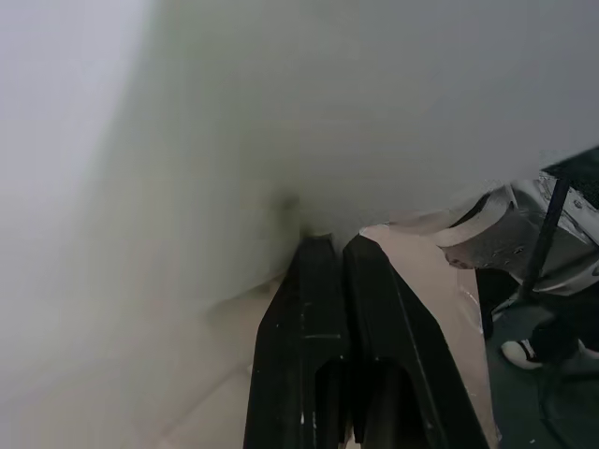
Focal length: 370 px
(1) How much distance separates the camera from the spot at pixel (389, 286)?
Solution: 6.7 cm
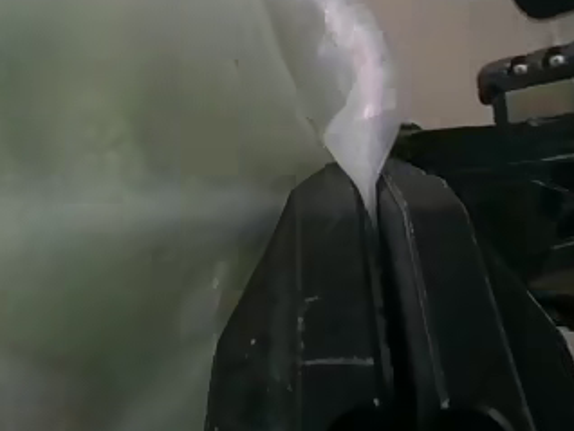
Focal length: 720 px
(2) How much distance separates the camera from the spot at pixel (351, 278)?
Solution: 6.8 cm
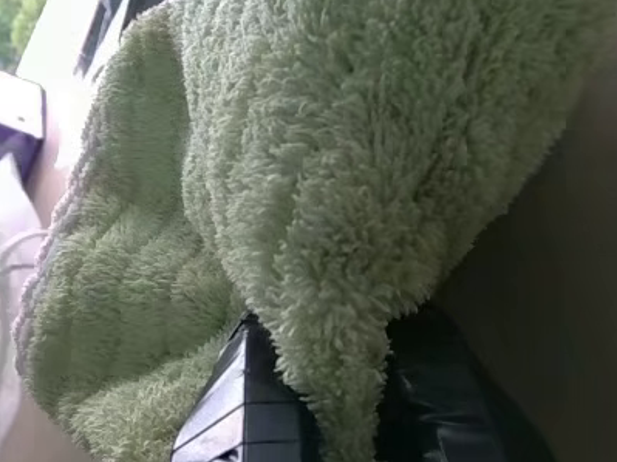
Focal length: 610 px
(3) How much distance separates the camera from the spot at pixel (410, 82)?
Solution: 6.3 cm
